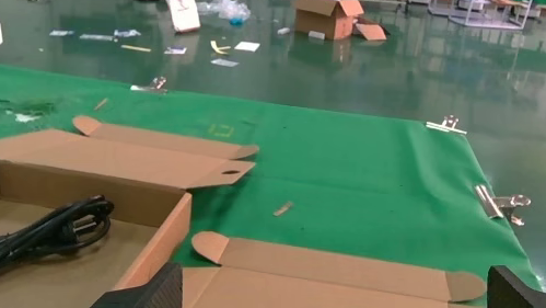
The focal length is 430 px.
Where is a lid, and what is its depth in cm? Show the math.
Position in the image: (50, 148)
Edge pixels: (0, 140), (238, 178)
Apparent size = √((238 − 0)² + (178 − 140)²) = 241 px
Physical size ≈ 31.8 cm
Depth = focal length × physical size ÷ apparent size = 430 × 31.8 ÷ 241 = 56.7 cm
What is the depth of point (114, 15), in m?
4.553
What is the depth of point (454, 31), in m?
5.519
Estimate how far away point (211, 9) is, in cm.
517.0
